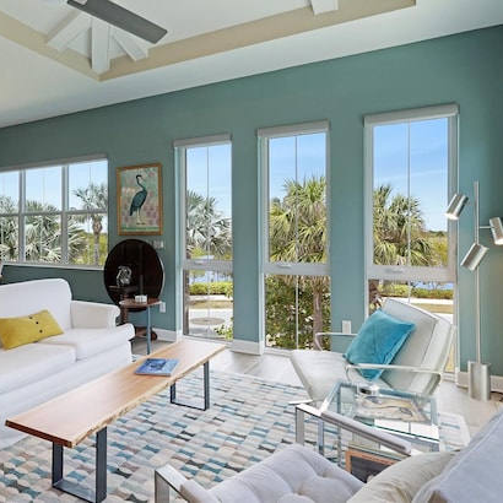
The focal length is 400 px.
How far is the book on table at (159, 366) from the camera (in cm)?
254.5
